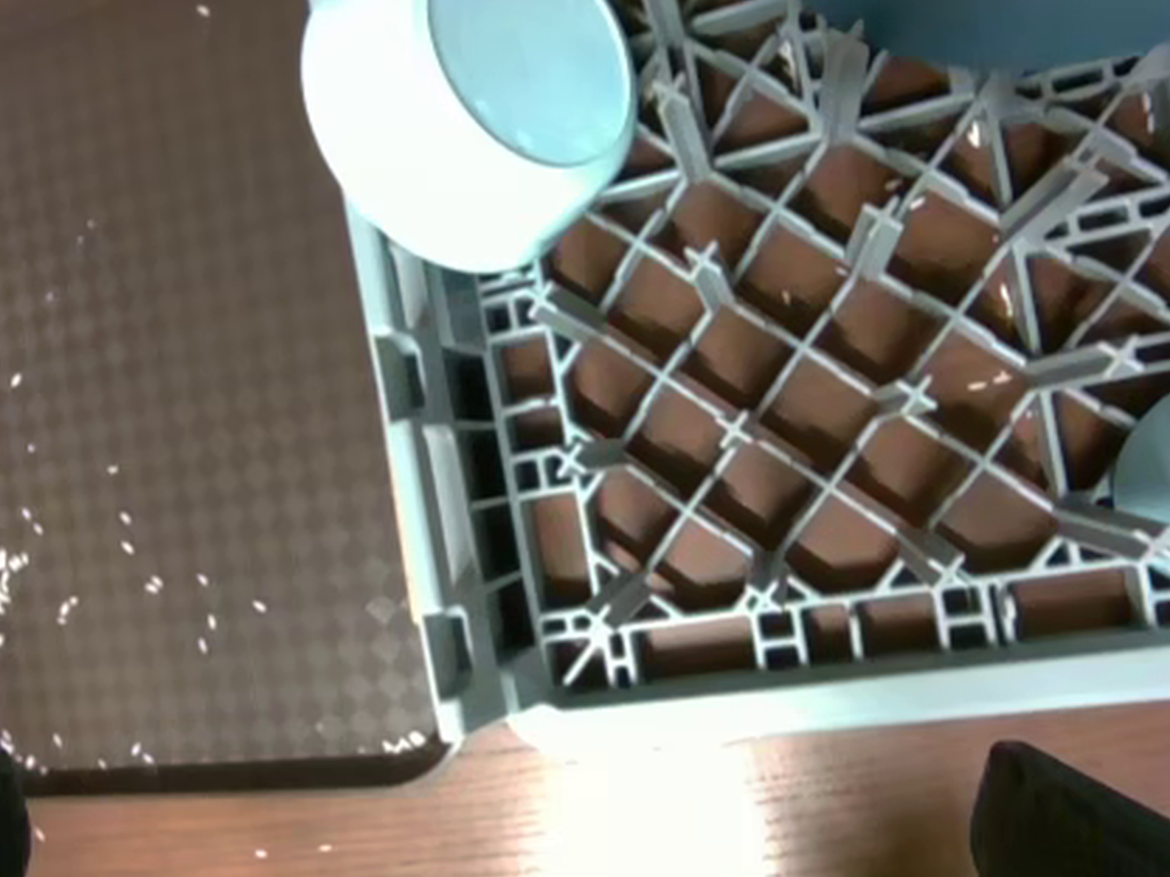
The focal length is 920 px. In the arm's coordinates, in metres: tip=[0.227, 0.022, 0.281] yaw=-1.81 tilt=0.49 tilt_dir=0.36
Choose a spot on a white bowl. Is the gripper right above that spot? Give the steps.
White bowl: pixel (471, 82)
Where the gripper would land: (718, 559)
Offset right in the picture: about -0.068 m
Offset up in the picture: about 0.154 m
Picture right, in the arm's axes = (cos(yaw), sin(yaw)) = (cos(-1.81), sin(-1.81)) = (-0.237, -0.972)
Picture up, in the arm's axes = (-sin(yaw), cos(yaw)) = (0.972, -0.237)
Move = offset right * picture right + offset up * picture up = -0.068 * (-0.237, -0.972) + 0.154 * (0.972, -0.237) = (0.166, 0.030) m
New position = tip + move = (0.227, 0.022) + (0.166, 0.030) = (0.393, 0.052) m
Distance to move = sqrt(0.166^2 + 0.030^2) = 0.169 m
Lined up (within 0.02 m)? 0.169 >= 0.02, so no
